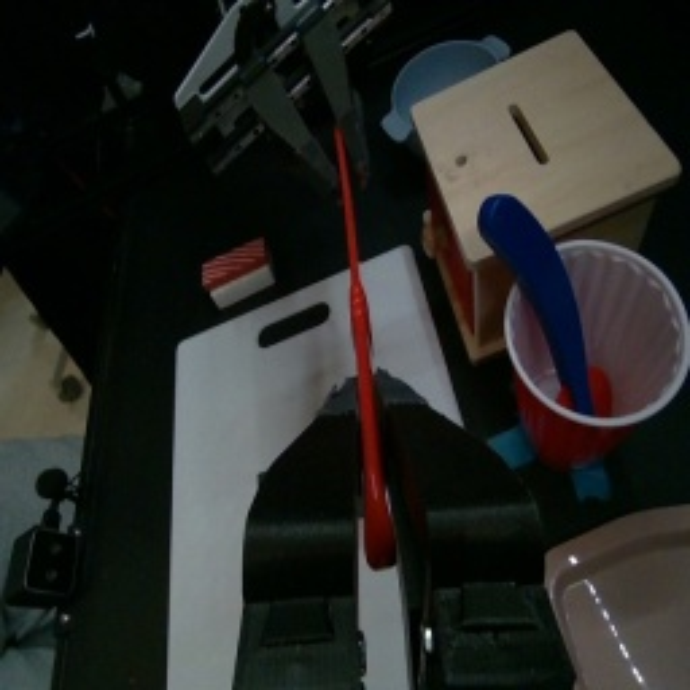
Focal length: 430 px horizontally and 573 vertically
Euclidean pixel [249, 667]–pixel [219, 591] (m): 0.312
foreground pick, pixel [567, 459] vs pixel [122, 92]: pixel [567, 459]
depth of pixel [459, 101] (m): 0.359
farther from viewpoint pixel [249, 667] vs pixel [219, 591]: pixel [219, 591]
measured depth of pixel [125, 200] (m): 0.615
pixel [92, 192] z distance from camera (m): 0.628
